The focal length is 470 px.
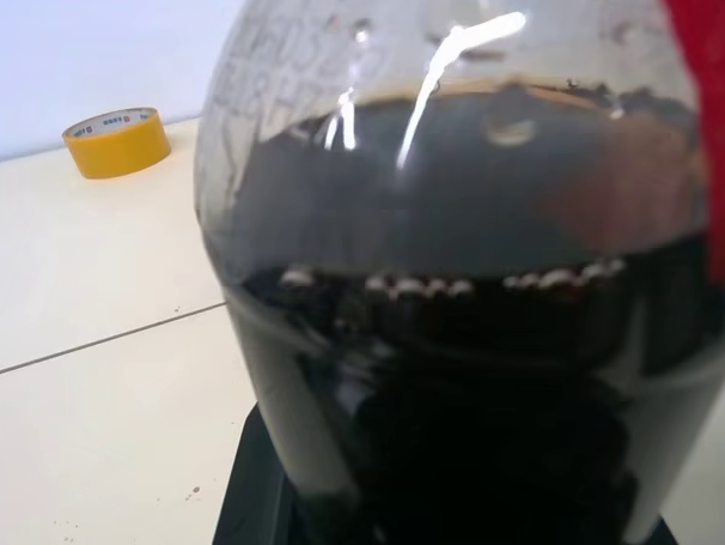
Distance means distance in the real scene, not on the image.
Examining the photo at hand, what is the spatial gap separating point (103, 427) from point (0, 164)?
1.520ft

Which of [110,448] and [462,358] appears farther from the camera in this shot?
[110,448]

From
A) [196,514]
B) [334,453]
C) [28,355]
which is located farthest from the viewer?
[28,355]

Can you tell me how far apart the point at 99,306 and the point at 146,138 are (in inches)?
9.05

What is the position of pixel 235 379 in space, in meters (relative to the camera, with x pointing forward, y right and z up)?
(0.190, -0.051, -0.043)

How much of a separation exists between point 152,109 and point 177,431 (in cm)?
37.7

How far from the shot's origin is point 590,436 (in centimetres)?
9.3

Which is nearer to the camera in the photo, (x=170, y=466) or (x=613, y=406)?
(x=613, y=406)

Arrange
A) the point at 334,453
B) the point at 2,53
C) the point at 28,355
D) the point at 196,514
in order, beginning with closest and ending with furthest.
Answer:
the point at 334,453 → the point at 196,514 → the point at 28,355 → the point at 2,53

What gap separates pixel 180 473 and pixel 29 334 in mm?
136

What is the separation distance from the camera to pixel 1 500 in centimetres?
15.6

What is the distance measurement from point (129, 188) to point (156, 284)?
0.172 m

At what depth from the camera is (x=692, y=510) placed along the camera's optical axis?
12.6cm

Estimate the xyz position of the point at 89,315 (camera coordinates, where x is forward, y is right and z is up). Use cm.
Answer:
(23.9, -13.9, -2.2)

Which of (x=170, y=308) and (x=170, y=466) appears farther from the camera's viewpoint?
(x=170, y=308)

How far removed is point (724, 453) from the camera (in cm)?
13.8

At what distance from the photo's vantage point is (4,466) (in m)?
0.167

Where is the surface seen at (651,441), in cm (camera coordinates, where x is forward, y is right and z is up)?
(9.6, 5.9, -3.5)

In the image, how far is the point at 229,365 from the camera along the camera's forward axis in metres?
0.197

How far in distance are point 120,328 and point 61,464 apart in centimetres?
7.5

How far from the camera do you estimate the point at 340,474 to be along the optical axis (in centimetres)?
8.9

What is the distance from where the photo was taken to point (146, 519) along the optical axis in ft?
0.469

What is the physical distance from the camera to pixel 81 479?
0.158 m
